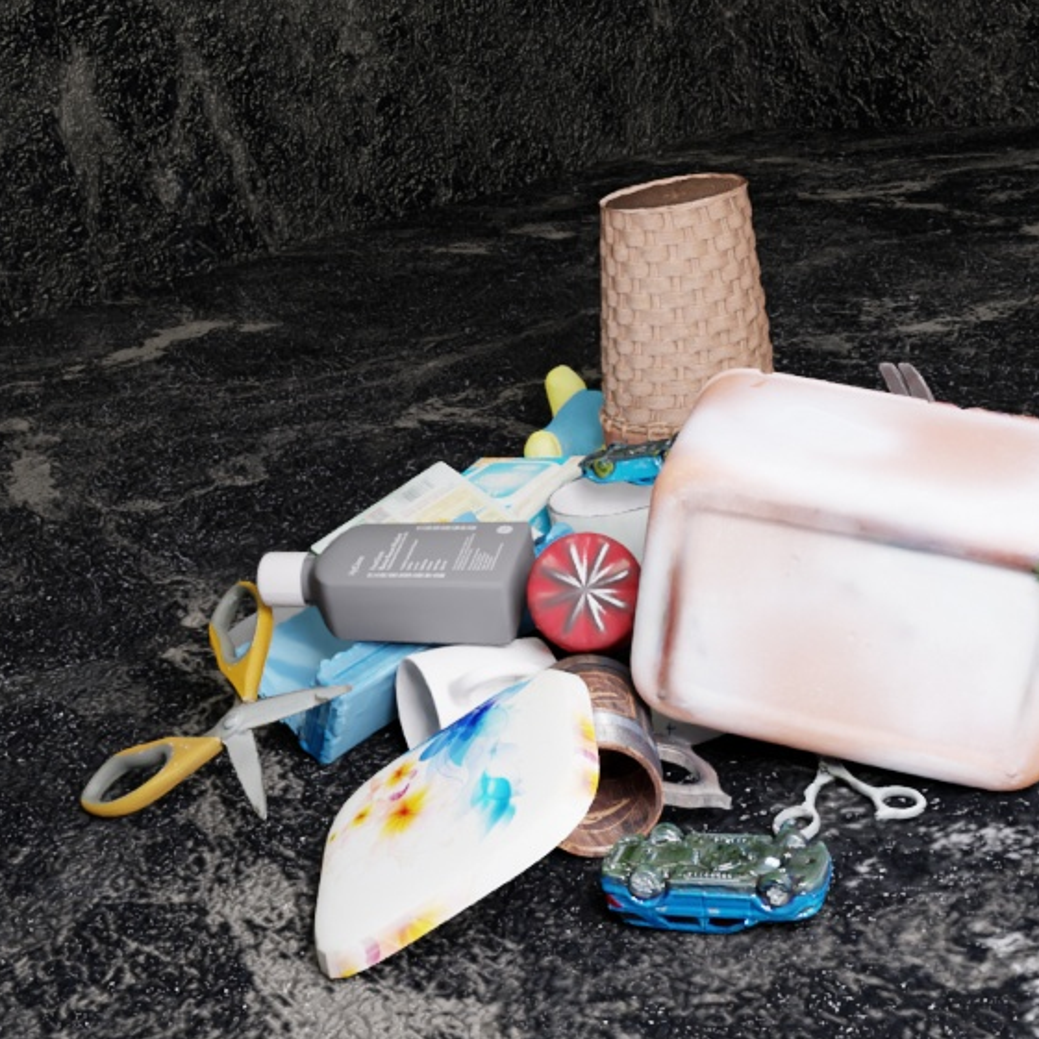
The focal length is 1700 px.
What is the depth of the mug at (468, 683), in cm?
106.9
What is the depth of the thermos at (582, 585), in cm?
113.2
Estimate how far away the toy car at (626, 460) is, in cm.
134.9
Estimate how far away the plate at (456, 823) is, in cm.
93.9
